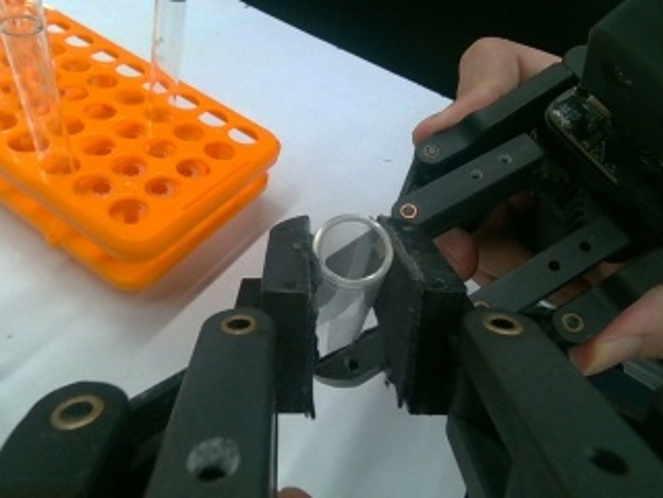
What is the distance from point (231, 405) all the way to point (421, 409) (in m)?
0.045

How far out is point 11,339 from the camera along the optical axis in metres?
0.193

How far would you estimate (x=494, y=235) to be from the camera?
0.559 ft

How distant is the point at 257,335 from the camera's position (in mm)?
69

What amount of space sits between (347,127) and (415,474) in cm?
27.8

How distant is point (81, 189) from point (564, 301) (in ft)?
0.664

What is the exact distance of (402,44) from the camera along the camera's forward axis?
0.980 m

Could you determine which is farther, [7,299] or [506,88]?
[7,299]

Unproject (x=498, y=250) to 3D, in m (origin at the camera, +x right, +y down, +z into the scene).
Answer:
(0.060, 0.000, 0.169)

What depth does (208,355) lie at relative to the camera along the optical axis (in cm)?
6.4

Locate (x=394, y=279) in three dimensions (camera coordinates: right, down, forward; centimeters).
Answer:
(1.3, 0.6, 9.3)

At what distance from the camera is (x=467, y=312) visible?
8.0 centimetres

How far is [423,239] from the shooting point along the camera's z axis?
0.101 metres

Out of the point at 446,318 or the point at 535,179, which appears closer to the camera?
the point at 446,318

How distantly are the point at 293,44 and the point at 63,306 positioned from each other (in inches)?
14.47

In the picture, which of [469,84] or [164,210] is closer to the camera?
[469,84]

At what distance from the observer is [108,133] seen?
0.229 meters

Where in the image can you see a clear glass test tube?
(351, 258)
